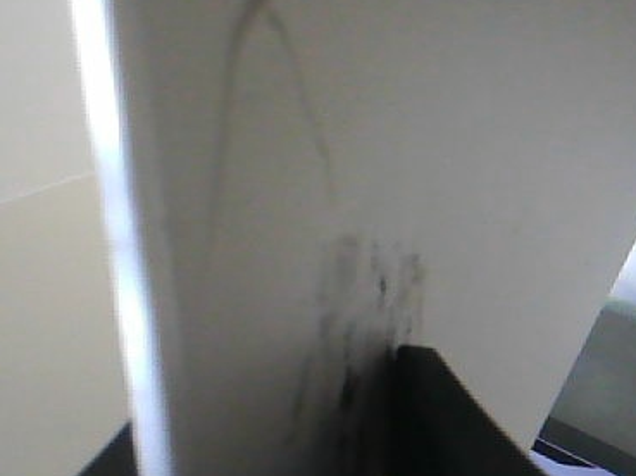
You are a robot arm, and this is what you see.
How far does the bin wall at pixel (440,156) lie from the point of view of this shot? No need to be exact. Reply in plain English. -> The bin wall at pixel (440,156) sits about 123 mm away.
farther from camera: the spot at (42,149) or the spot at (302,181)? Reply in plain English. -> The spot at (42,149).
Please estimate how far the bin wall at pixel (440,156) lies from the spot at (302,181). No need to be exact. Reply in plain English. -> Roughly 36 mm in a straight line.
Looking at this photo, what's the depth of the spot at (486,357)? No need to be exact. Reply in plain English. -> Close to 162 mm.
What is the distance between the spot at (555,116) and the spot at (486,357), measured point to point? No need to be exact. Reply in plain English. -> roughly 50 mm
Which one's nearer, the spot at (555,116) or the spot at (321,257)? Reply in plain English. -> The spot at (321,257), it seems.
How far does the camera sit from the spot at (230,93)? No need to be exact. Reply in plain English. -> Roughly 79 mm.
